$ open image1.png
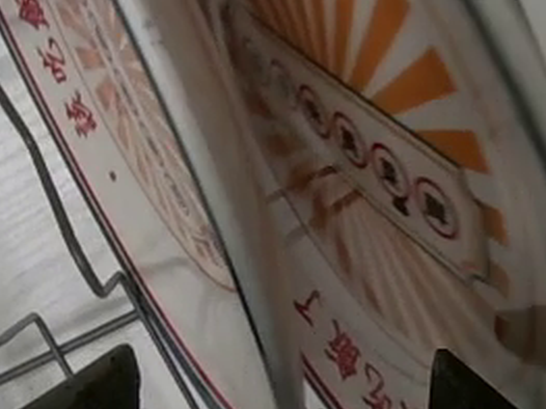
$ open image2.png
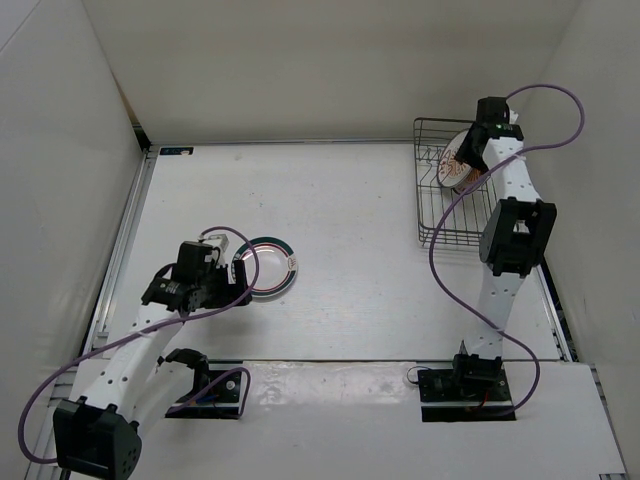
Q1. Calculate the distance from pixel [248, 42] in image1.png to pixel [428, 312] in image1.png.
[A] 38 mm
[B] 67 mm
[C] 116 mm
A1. B

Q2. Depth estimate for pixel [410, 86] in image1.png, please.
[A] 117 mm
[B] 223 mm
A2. A

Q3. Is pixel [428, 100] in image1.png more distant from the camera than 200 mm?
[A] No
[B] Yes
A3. A

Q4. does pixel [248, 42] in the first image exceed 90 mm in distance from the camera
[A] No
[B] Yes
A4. B

